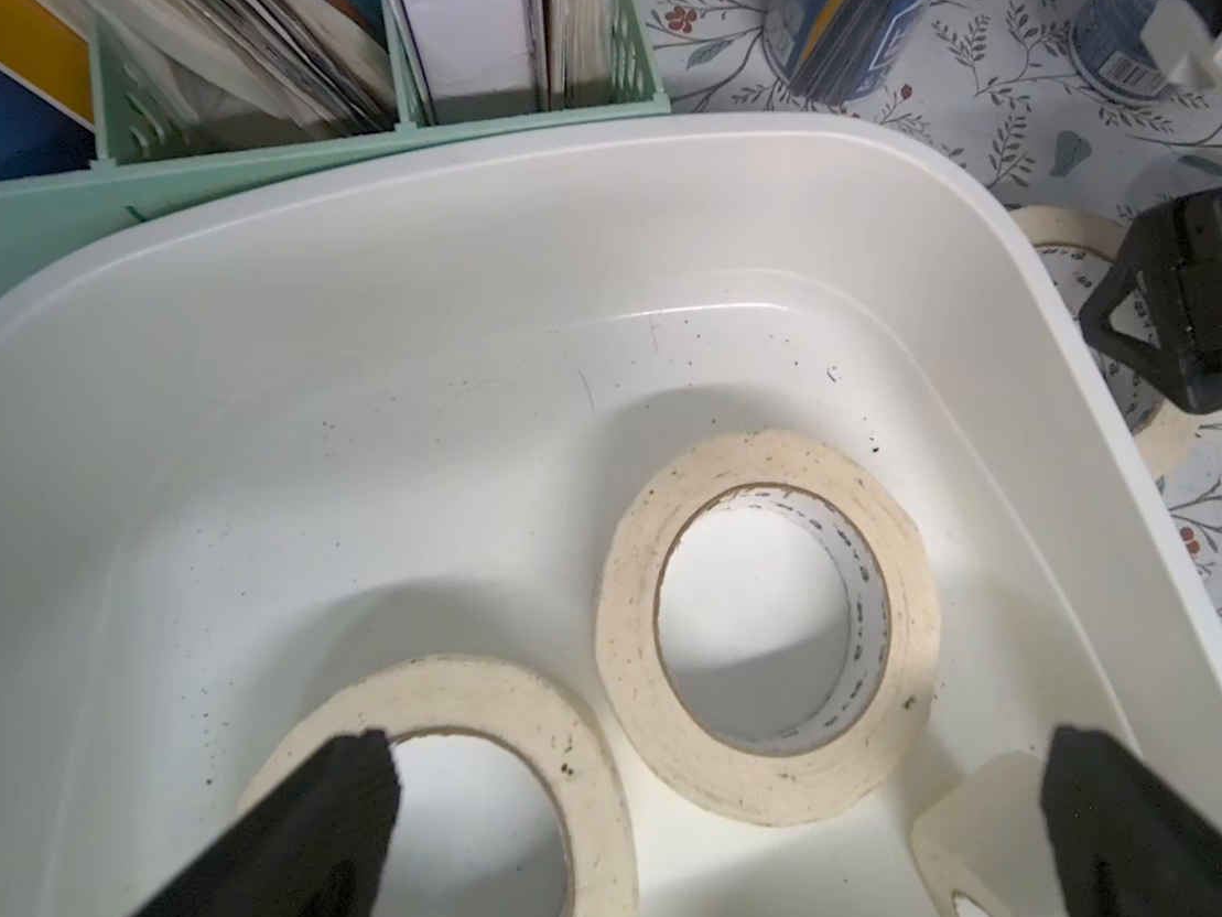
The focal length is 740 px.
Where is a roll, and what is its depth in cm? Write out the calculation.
Location: (795, 775)
Edges: (597, 602), (938, 651)
Size in the image = √((938 − 597)² + (651 − 602)²) = 345 px
Actual size ≈ 11.3 cm
Depth = focal length × actual size ÷ size in the image = 740 × 11.3 ÷ 345 = 24.2 cm
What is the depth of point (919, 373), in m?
0.31
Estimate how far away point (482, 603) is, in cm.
26.3
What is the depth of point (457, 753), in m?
0.25
